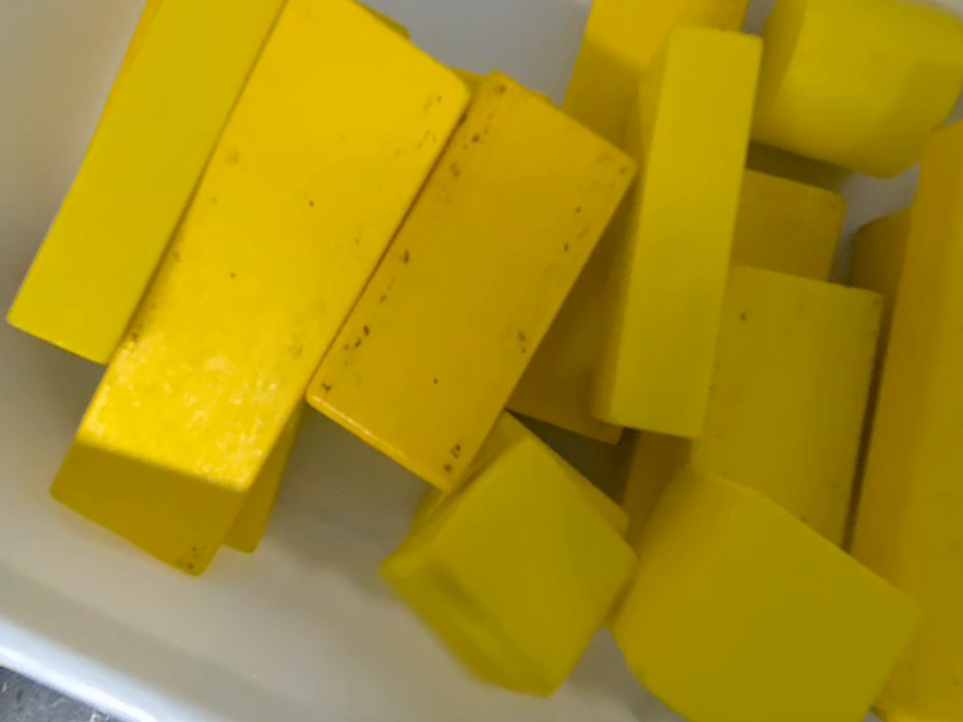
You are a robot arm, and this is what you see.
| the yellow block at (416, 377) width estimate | 28 millimetres. |
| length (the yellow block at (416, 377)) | 58 millimetres. |
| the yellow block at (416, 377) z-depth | 118 millimetres. |
